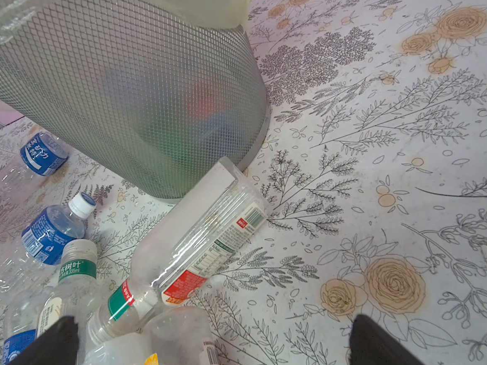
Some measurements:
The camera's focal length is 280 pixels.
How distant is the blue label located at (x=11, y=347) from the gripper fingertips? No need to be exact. about 12 in
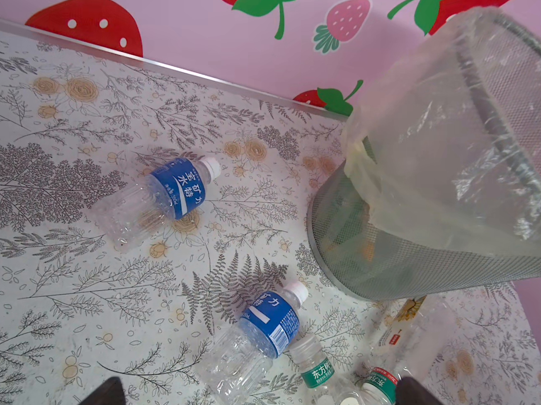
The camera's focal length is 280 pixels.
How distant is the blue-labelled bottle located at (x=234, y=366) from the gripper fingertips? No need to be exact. about 11 in
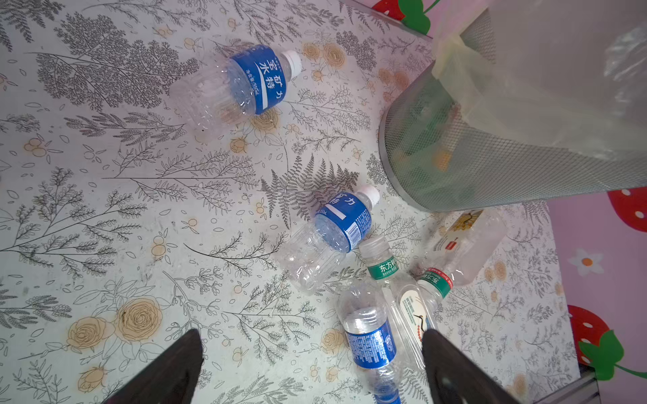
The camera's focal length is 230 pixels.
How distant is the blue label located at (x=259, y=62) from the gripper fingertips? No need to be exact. about 11 in
